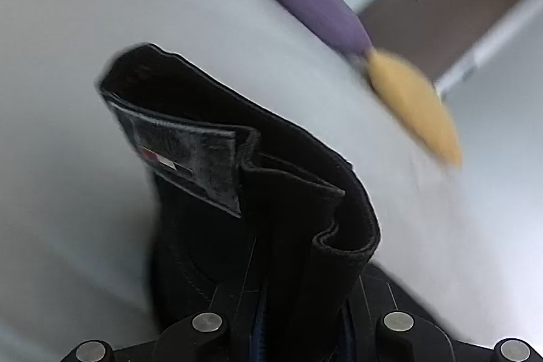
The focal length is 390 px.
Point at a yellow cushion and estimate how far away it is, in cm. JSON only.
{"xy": [401, 85], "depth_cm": 118.4}
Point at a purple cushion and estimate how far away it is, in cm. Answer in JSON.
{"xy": [314, 4], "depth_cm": 116.9}
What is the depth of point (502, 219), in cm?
208.9
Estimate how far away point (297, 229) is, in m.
0.096
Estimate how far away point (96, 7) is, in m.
0.394
